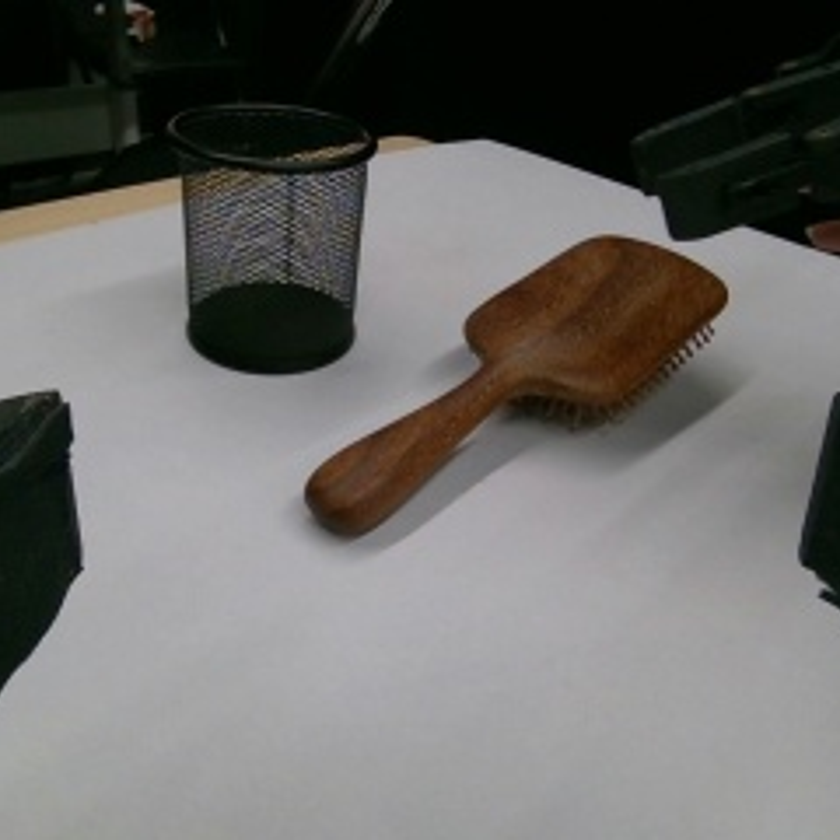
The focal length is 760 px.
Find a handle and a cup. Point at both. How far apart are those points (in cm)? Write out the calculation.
Handle: pixel (372, 474), depth ≈ 27.1 cm
Cup: pixel (281, 281), depth ≈ 32.7 cm
Gap in the image plane ≈ 8.9 cm
Depth gap = 32.7 − 27.1 = 5.6 cm
Straight-line distance = √(gap in the image plane² + depth gap²) = √(8.9² + 5.6²) = 10.5 cm
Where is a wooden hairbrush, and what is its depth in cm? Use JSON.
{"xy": [596, 323], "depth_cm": 33.2}
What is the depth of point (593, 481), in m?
0.313
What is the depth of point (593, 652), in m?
0.242
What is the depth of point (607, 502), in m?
0.303
